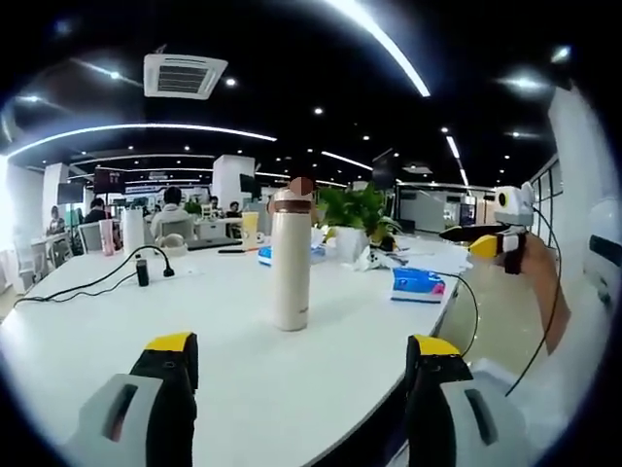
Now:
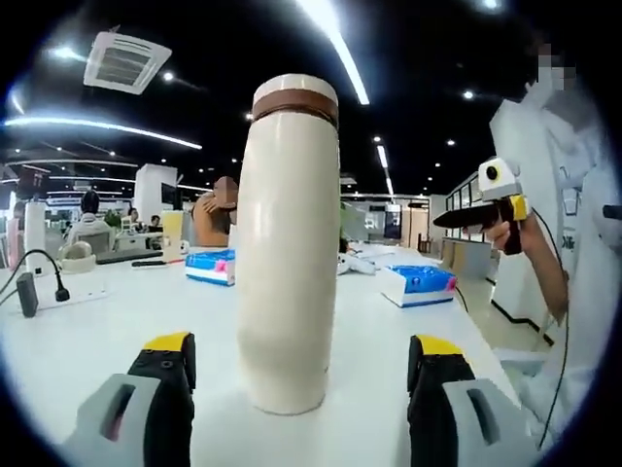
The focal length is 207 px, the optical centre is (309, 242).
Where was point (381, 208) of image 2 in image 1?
[457, 199]
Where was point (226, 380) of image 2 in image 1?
[266, 315]
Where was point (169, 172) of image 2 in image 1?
[247, 162]
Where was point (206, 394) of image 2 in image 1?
[255, 319]
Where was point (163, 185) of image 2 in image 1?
[242, 175]
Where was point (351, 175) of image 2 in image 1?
[425, 164]
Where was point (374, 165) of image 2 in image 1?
[447, 155]
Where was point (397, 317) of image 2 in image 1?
[380, 305]
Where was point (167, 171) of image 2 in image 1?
[244, 161]
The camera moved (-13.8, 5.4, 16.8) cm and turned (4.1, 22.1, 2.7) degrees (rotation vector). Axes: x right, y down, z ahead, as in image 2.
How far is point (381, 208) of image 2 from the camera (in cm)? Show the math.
Match in image 1: (457, 199)
Lens distortion: too large to triangulate
Depth by eye ≈ 569.1 cm
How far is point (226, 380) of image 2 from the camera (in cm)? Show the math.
Match in image 1: (266, 315)
Lens distortion: too large to triangulate
Depth by eye ≈ 13.6 cm
